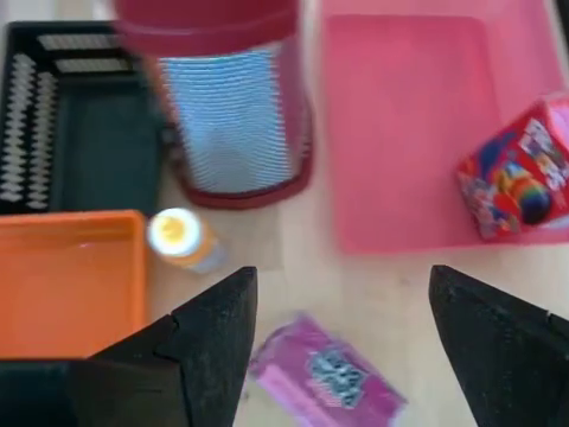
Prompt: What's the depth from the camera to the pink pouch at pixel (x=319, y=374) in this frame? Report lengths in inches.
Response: 7 inches

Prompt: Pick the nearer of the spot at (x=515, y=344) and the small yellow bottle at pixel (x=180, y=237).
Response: The spot at (x=515, y=344)

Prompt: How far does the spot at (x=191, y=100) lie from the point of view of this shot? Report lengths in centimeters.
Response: 18 centimeters

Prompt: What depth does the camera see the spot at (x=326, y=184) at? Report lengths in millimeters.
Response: 332 millimeters

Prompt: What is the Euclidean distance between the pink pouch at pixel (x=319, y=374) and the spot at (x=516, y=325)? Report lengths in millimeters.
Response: 137 millimeters

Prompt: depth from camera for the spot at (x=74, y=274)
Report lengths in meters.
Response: 0.31 meters

